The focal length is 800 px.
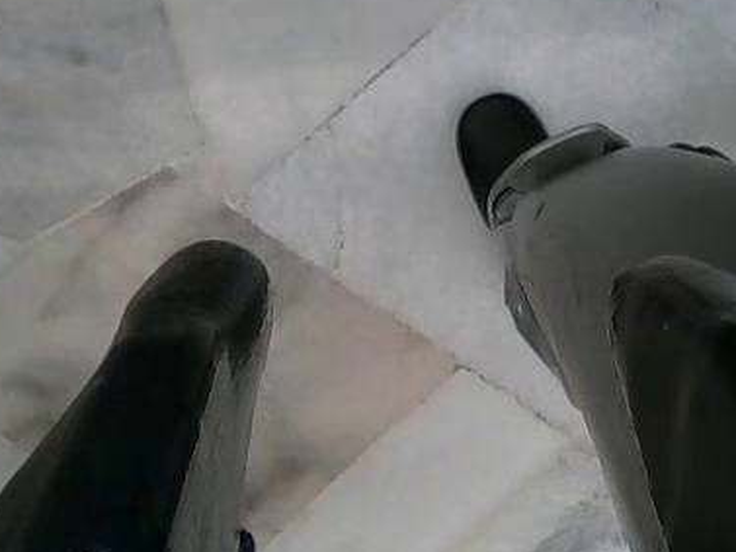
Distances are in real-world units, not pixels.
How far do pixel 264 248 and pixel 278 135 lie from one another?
0.303 ft

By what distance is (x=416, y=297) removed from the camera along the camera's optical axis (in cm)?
64.1

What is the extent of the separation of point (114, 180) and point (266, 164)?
0.13 meters

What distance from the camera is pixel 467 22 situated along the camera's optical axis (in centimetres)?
58.8

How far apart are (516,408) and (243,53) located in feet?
1.18

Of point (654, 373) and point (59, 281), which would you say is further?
point (59, 281)

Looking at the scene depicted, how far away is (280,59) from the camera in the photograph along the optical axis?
0.61 meters

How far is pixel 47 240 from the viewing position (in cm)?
67.0

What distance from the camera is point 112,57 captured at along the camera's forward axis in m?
0.63

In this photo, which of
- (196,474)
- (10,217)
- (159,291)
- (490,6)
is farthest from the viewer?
(10,217)

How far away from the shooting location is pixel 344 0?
595mm

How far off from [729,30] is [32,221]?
1.875ft

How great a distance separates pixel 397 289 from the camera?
64.2cm

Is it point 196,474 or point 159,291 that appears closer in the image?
point 196,474

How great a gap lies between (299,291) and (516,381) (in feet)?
0.63

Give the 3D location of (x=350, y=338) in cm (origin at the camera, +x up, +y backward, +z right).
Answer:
(-5.1, -65.7, -1.4)

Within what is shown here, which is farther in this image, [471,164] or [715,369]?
[471,164]

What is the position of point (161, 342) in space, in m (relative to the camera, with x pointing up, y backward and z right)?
(-0.006, -0.073, -0.019)

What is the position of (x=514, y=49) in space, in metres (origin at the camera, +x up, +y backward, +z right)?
(0.171, -0.590, 0.110)

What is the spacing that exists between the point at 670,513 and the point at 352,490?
24.60 inches

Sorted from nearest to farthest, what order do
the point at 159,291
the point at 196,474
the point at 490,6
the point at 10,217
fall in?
the point at 196,474, the point at 159,291, the point at 490,6, the point at 10,217

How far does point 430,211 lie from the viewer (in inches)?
24.57

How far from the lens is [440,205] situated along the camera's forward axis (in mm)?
622
